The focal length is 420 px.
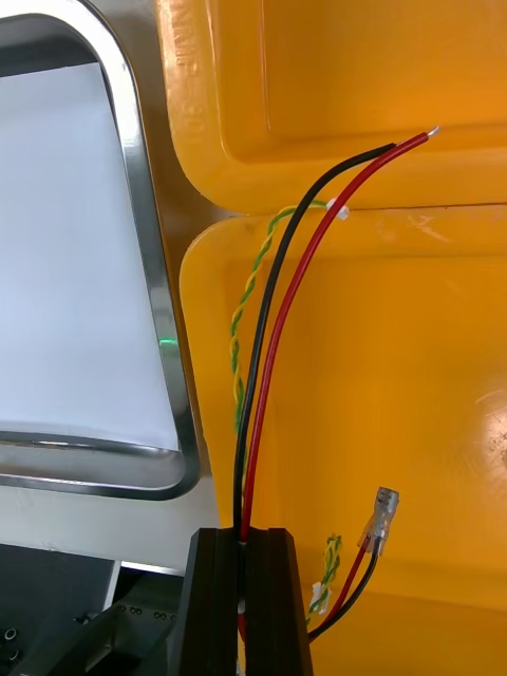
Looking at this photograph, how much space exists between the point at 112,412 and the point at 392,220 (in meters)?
0.212

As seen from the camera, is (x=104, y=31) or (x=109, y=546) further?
(x=109, y=546)

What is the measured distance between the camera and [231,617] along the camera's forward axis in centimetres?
8.0

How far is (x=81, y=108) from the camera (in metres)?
0.188

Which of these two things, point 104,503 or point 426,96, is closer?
point 426,96

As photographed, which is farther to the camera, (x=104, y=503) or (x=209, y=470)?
(x=104, y=503)

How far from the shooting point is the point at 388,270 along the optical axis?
197 mm

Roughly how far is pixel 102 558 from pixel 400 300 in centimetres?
32.9

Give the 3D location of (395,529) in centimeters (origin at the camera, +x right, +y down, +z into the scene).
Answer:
(9.8, 12.5, 26.9)

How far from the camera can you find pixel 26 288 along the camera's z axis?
24.0 centimetres

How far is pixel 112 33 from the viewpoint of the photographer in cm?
14.8

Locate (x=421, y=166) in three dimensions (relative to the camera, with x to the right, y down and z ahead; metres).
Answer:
(0.050, -0.049, 0.117)

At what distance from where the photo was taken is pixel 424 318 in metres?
0.204

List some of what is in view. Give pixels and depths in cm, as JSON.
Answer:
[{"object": "metal tray", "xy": [160, 318], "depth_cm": 20.3}]

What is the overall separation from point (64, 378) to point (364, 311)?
0.188 m

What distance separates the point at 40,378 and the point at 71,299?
6.8 centimetres

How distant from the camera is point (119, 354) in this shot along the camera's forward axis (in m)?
0.248

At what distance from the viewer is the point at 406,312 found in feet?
0.670
